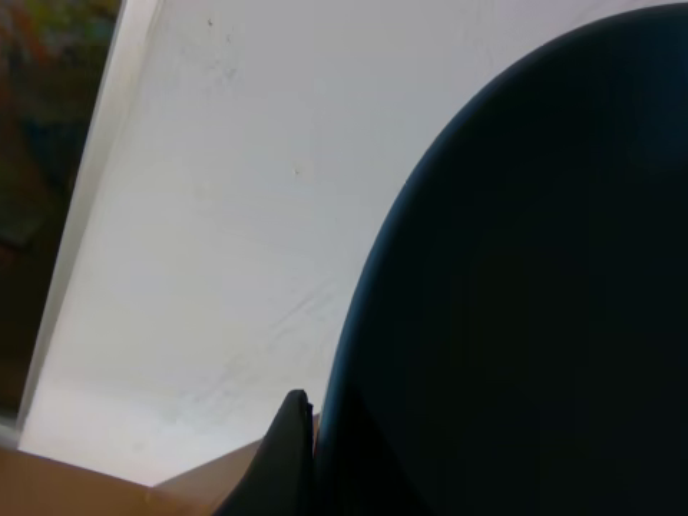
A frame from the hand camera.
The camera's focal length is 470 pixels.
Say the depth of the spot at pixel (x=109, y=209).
36.3cm
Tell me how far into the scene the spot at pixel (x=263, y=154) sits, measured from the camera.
30.1cm
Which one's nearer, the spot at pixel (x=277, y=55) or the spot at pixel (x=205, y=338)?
The spot at pixel (x=277, y=55)
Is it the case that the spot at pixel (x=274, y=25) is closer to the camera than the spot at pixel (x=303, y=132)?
Yes
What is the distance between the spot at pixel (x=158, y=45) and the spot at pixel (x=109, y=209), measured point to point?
16.2cm
